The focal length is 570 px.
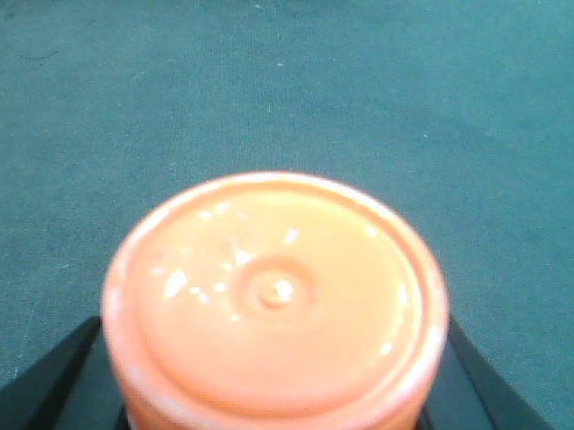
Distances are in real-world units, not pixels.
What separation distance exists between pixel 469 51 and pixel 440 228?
257 millimetres

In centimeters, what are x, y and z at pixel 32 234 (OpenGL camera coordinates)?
(-20.9, -1.6, -46.9)

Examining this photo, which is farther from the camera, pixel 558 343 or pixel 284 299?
pixel 558 343

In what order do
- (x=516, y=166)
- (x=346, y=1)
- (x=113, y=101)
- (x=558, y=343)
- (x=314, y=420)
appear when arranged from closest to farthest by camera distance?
(x=314, y=420) < (x=558, y=343) < (x=516, y=166) < (x=113, y=101) < (x=346, y=1)

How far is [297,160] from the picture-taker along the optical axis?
0.525 m

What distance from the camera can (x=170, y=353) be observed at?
7.5 centimetres

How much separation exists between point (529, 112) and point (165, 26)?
0.407 meters

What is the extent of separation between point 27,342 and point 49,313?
25mm

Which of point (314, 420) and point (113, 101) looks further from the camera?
point (113, 101)

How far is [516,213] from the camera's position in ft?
1.604

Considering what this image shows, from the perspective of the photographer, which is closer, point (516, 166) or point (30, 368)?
point (30, 368)

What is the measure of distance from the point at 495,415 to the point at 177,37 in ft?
2.067

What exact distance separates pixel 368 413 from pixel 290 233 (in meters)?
0.028

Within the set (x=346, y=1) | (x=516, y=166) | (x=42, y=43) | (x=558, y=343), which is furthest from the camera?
(x=346, y=1)

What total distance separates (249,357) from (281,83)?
54.6cm

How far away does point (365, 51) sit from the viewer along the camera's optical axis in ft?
2.084

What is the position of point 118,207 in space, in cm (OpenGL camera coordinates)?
(-14.3, 0.6, -48.6)

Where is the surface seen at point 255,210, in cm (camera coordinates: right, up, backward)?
(-0.5, 0.1, -9.1)

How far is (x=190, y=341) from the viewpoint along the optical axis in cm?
7.6

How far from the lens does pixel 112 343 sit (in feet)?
0.251

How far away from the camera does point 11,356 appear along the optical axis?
399mm

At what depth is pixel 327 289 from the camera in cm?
8.2

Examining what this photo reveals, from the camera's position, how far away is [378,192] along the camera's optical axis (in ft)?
1.646
